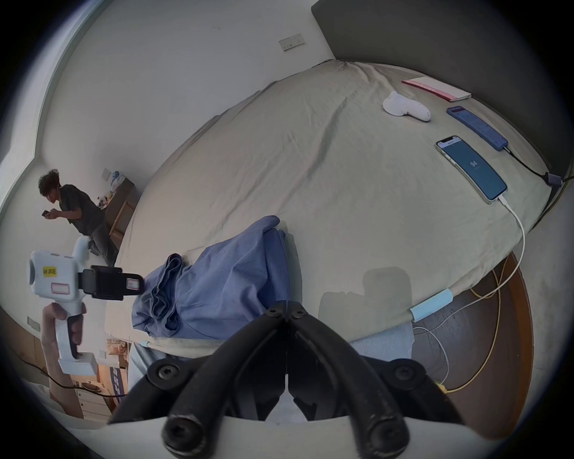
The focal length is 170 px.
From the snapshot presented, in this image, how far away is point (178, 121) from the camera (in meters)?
1.07

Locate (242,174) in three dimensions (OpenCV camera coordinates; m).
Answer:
(-0.115, -0.143, 0.419)

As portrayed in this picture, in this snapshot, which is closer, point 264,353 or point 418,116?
point 264,353

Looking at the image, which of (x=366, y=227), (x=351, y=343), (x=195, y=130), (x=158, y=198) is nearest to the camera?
(x=351, y=343)

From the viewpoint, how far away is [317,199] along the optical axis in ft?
0.88

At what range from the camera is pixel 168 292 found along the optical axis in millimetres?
288

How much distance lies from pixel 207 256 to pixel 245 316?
14.7 centimetres

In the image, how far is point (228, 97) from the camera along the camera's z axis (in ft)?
3.40

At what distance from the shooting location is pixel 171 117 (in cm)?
101.8

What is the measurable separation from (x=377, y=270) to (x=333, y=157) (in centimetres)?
22.5

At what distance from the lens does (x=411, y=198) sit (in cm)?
19.8

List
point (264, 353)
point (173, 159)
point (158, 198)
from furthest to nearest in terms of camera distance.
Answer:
point (173, 159) > point (158, 198) > point (264, 353)

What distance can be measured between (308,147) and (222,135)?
0.57 m

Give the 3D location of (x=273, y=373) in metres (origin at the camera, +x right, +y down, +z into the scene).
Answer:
(-0.007, 0.079, 0.072)

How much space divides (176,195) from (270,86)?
3.288ft

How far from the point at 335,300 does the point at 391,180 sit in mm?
193

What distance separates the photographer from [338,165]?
0.29m

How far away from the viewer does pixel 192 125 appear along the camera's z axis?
1142mm

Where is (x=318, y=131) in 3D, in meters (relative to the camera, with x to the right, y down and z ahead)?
(0.077, -0.241, 0.373)

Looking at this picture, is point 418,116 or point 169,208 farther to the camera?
point 169,208

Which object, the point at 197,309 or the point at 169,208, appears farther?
the point at 169,208

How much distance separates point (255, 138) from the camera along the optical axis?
1.667 feet

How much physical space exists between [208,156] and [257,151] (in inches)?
12.78
